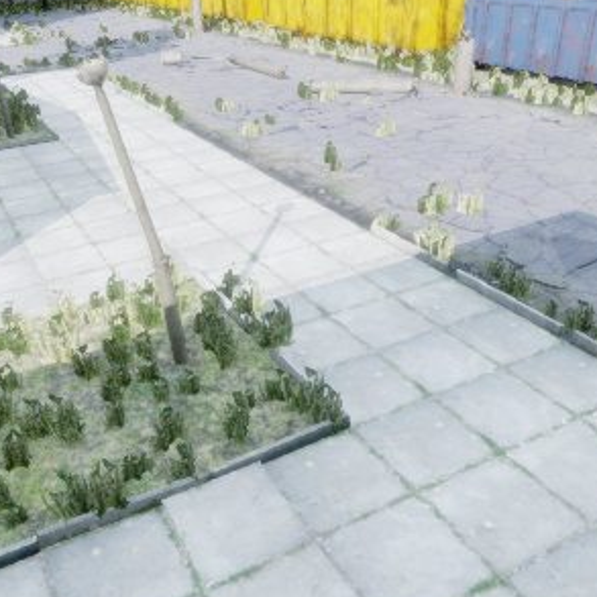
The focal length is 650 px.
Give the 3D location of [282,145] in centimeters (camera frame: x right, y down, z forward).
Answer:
(-41, -351, 1527)

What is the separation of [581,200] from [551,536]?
7926mm

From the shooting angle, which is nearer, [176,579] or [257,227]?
[176,579]

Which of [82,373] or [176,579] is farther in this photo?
[82,373]

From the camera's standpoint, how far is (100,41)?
3049 cm

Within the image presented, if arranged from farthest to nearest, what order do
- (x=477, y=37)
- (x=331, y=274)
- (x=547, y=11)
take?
(x=477, y=37), (x=547, y=11), (x=331, y=274)

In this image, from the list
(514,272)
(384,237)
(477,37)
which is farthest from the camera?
(477,37)

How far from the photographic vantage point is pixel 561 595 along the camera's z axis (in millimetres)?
4738

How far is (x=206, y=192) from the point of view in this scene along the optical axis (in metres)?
12.6

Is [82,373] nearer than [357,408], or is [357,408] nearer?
[357,408]

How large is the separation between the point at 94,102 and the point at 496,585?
18.9m

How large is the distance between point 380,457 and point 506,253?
4.75 m

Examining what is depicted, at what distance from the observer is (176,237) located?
35.1 ft

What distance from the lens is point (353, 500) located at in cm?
557

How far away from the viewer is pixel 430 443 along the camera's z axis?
6.21m

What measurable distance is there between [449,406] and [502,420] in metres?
0.52

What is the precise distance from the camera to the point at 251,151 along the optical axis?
1491 cm

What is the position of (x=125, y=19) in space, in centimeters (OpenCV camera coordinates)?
(-1100, -1755, 4149)

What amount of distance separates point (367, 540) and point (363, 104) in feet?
49.8

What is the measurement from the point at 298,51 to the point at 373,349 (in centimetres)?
2243

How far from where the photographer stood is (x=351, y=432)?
20.8ft

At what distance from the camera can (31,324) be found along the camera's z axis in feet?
27.2

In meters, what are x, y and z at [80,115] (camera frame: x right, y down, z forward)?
(-6.28, -5.23, 18.68)
